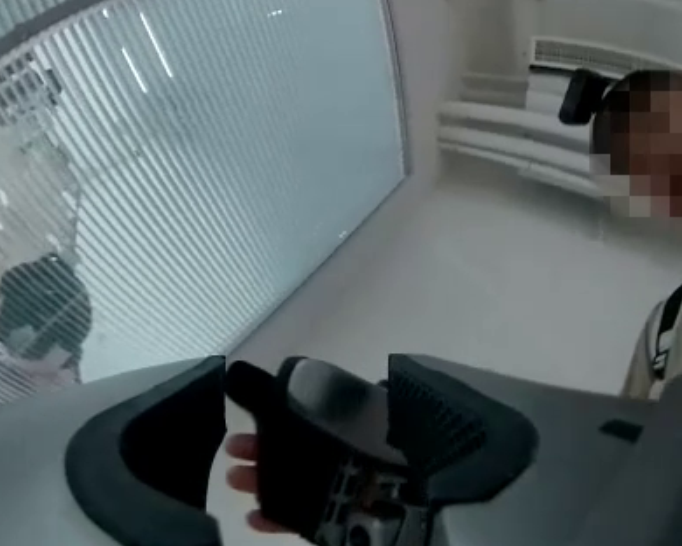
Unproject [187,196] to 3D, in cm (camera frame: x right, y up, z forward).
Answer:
(-41.1, 19.7, 61.6)

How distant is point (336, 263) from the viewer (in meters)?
1.205

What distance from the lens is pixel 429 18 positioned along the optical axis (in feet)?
3.146

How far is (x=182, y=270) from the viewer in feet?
2.282

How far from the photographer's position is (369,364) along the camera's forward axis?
44.14 inches

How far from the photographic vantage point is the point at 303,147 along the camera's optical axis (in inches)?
32.37

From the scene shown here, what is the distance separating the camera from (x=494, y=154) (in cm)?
135.1

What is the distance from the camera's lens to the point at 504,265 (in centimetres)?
124.4

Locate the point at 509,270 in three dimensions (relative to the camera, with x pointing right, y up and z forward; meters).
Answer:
(0.836, -0.007, 1.222)

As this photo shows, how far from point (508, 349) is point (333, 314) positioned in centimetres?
78.8

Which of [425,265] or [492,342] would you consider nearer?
[492,342]

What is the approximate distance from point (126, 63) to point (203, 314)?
75.4 centimetres

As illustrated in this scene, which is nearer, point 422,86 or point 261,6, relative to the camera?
point 261,6

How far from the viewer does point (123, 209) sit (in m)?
0.503

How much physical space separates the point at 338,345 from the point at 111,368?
2.888ft

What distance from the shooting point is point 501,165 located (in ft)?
5.355

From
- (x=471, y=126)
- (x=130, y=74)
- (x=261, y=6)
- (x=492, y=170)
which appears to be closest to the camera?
(x=130, y=74)

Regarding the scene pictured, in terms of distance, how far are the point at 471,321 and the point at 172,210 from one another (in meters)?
1.216

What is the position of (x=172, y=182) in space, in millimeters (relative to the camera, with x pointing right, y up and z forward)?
(-433, 223, 568)

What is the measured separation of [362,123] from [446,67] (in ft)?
2.774

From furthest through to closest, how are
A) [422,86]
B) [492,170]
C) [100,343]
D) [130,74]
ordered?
[492,170]
[422,86]
[100,343]
[130,74]

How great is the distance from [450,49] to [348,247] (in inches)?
53.24

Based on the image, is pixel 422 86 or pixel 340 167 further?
pixel 422 86
